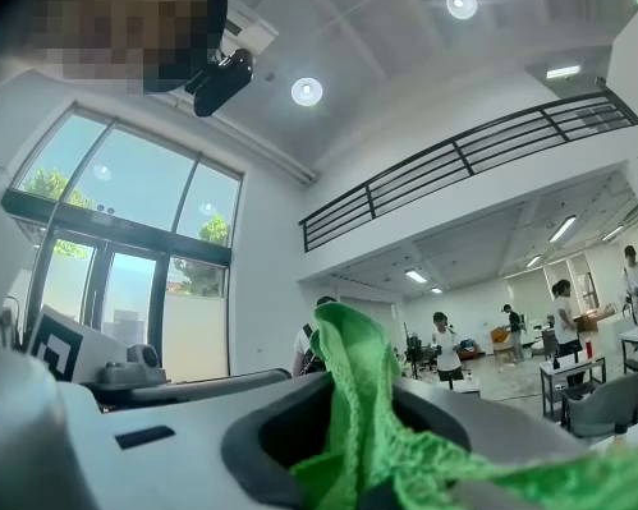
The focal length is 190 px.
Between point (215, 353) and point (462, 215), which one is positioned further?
point (215, 353)

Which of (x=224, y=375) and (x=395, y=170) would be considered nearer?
(x=224, y=375)

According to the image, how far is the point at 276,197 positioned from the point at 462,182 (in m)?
3.176

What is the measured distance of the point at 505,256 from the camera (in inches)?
132.87

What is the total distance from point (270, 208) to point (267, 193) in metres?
0.333

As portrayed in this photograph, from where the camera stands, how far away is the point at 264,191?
3635mm

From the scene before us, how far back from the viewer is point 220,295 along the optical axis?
2.782 m

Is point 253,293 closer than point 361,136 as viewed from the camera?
Yes

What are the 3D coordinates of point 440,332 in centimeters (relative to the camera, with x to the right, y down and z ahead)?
(179.9, 114.5, 237.9)

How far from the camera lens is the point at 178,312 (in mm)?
2269

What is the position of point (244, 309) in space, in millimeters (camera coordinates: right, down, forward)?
(-1063, 754, 2625)

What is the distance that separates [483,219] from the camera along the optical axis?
2.256m

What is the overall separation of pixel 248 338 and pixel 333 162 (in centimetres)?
370.7

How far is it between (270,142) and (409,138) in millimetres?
2642

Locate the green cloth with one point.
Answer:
[349,375]

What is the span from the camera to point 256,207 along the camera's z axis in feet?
11.092

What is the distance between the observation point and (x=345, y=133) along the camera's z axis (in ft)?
11.777

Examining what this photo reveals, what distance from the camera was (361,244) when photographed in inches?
106.29
